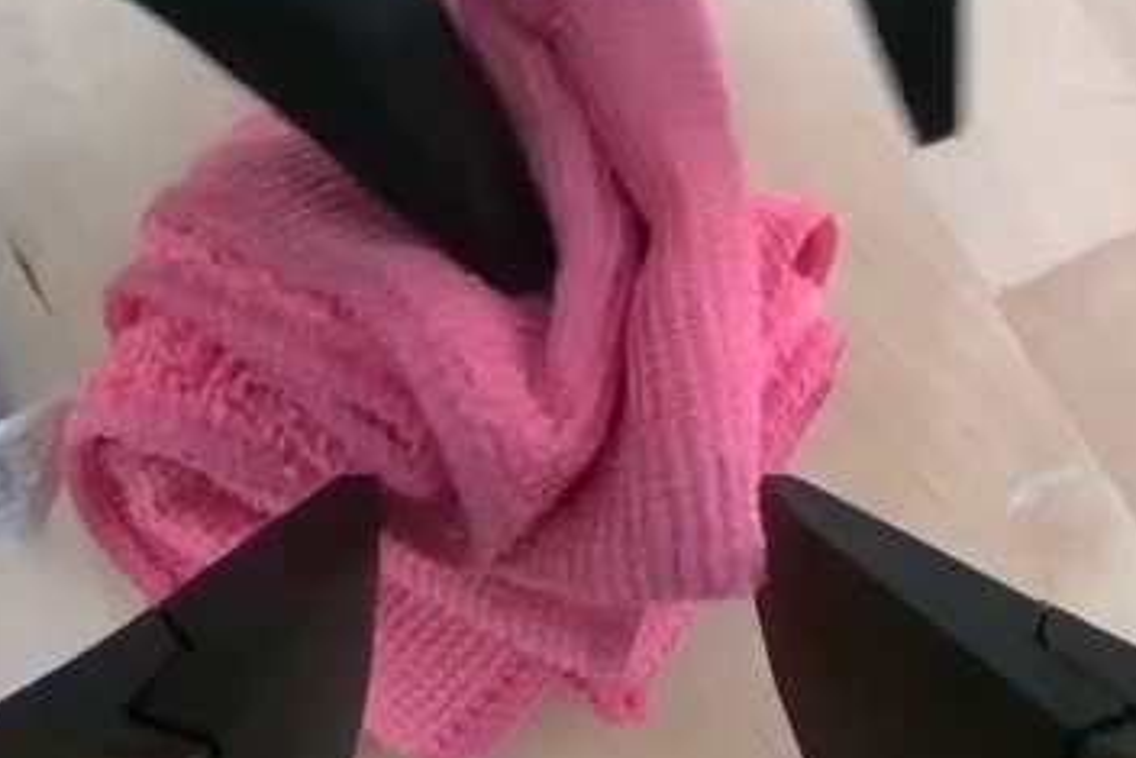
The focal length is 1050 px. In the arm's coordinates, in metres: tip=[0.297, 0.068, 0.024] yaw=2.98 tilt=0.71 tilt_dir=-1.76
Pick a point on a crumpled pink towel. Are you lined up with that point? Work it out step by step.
Crumpled pink towel: at (492, 424)
Going straight down, the gripper lands at: (582, 512)
Gap right in the picture ≈ -0.011 m
Gap up in the picture ≈ 0.004 m
Picture right, in the arm's axes = (cos(yaw), sin(yaw)) = (cos(2.98), sin(2.98)) = (-0.987, 0.161)
Picture up, in the arm's axes = (-sin(yaw), cos(yaw)) = (-0.161, -0.987)
Move = gap right × picture right + gap up × picture up = -0.011 × (-0.987, 0.161) + 0.004 × (-0.161, -0.987) = (0.010, -0.006) m
Target = tip + move = (0.297, 0.068) + (0.010, -0.006) = (0.307, 0.062) m
Distance to move = √(0.010² + (-0.006)²) = 0.012 m
Lined up (within 0.02 m)? 0.012 < 0.02, so yes
